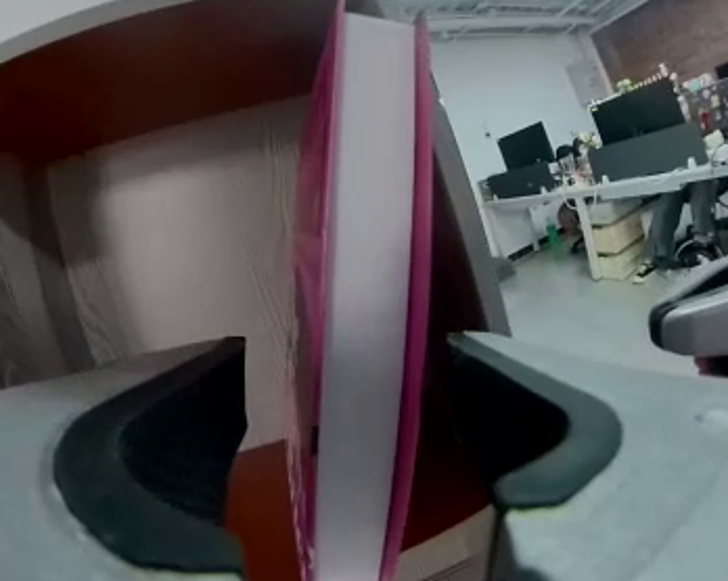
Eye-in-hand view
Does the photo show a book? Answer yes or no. yes
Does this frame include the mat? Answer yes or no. no
